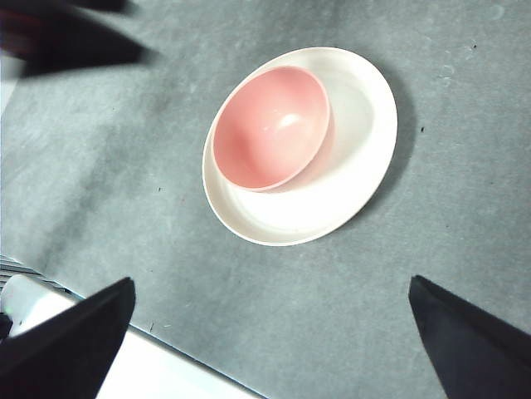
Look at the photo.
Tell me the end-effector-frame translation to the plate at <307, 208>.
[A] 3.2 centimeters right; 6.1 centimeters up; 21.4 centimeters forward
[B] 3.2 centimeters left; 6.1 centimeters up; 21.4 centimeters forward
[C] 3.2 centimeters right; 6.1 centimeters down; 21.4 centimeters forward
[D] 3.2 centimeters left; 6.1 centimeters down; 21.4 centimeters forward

[C]

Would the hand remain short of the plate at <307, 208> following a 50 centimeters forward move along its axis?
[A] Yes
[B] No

[B]

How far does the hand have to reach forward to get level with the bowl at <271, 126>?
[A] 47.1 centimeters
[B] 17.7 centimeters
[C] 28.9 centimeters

[C]

